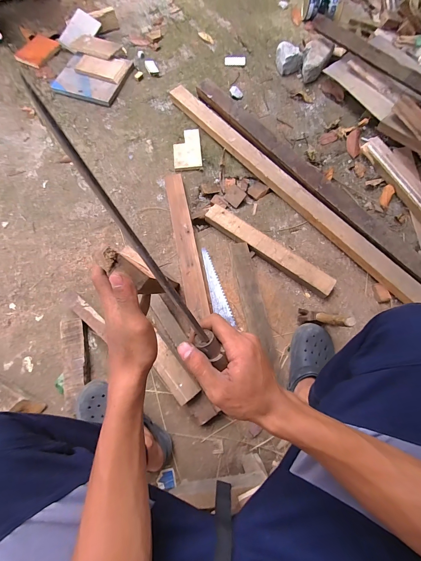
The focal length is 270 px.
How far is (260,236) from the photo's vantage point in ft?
2.834

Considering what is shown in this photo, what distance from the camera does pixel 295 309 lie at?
2.733 ft

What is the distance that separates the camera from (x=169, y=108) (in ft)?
3.595

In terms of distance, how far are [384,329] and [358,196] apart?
2.460 ft

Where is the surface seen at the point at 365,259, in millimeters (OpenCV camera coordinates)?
(469, -65, 831)

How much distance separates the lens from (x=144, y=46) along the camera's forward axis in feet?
3.842

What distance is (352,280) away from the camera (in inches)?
33.70

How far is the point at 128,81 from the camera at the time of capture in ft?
3.604

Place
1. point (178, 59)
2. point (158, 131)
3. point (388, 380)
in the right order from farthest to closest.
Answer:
point (178, 59) → point (158, 131) → point (388, 380)

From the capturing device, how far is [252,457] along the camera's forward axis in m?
0.705

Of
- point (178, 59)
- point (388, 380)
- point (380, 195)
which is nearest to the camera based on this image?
point (388, 380)

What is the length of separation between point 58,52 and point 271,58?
90.5 centimetres

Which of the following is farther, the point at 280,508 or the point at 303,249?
the point at 303,249

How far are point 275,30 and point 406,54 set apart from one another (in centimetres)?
53.7

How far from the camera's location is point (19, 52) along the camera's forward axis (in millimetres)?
1152

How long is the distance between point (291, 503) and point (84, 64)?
4.919ft

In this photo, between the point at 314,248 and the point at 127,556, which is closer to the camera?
the point at 127,556

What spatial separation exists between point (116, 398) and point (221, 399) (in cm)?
11.2

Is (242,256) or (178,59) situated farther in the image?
(178,59)

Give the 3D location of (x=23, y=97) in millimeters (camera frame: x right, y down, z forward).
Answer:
(-726, -713, 1066)

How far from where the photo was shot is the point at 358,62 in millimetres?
987

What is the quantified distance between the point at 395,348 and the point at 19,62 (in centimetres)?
157.3

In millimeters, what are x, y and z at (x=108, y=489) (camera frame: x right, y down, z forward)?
(-99, 204, 267)
